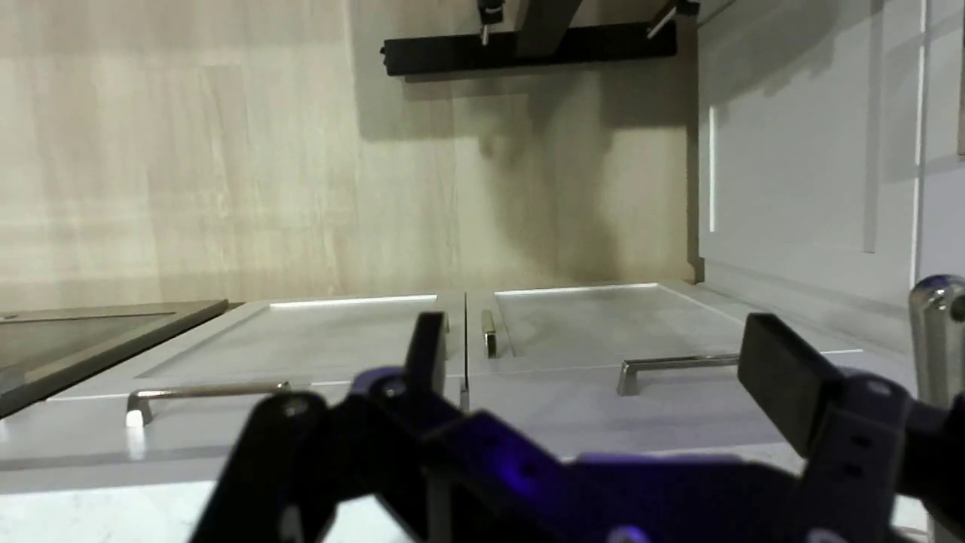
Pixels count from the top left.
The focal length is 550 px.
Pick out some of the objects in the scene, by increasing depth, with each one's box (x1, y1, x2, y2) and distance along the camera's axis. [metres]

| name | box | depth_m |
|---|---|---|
| white cabinet | [0, 293, 464, 492] | 0.478 |
| white cabinet | [466, 282, 908, 457] | 0.625 |
| white cabinet | [699, 0, 926, 351] | 0.788 |
| stainless steel oven | [0, 300, 228, 418] | 0.821 |
| black metal stand | [382, 0, 700, 76] | 1.016 |

